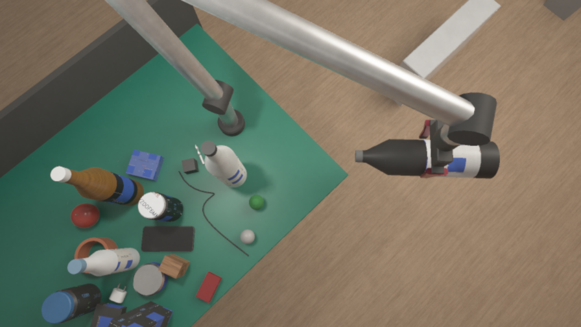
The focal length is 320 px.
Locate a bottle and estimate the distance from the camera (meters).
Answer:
[101,185], 0.744 meters

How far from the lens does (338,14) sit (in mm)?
2067

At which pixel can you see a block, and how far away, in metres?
(190, 166), 0.923 metres

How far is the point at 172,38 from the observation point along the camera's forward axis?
575 mm

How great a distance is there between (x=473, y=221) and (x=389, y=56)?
108.6 cm

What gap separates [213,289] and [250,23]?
70.4 cm

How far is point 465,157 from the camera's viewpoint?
71.8 cm

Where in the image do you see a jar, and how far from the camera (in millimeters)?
[160,207], 789 millimeters

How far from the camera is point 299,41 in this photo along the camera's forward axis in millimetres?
426

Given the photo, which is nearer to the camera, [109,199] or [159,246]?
[109,199]

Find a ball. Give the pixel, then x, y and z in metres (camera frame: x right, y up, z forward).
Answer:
[247,236], at (-0.118, -0.199, 0.874)

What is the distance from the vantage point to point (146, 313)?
2.582ft

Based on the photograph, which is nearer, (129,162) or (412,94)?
(412,94)

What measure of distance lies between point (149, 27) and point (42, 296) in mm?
819

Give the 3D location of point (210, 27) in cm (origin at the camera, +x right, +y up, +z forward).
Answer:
(-51.2, 86.9, 205.1)

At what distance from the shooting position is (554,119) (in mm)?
1902

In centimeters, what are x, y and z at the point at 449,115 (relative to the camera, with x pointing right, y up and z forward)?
(23.9, 7.2, 48.2)

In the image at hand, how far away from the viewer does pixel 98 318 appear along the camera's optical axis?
0.84 meters

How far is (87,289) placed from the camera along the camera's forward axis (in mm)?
836

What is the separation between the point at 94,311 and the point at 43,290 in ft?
0.57

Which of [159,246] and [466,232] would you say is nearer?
[159,246]
